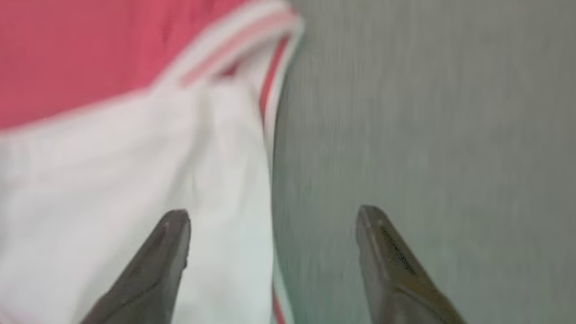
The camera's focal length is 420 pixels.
Prompt: Need depth of the point at x=241, y=162 from the camera. I need it in centimeters.
Response: approx. 18.1 centimetres

Prompt: Range to the point at x=324, y=274 in centimeters?
Response: approx. 17.5 centimetres

Prompt: Depth to the point at x=483, y=306, please. I need it in centimeters.
Response: approx. 17.3 centimetres

Prompt: How far away does the point at x=279, y=14 sit from the point where this was shot in centimeters?
Response: approx. 19.8 centimetres

Prompt: Let me know the depth of the point at x=496, y=102. I need it in centimeters.
Response: approx. 19.8 centimetres

Prompt: So how far is the point at x=483, y=306 from the point at x=496, y=102 in centimeters?
Response: approx. 9.2 centimetres

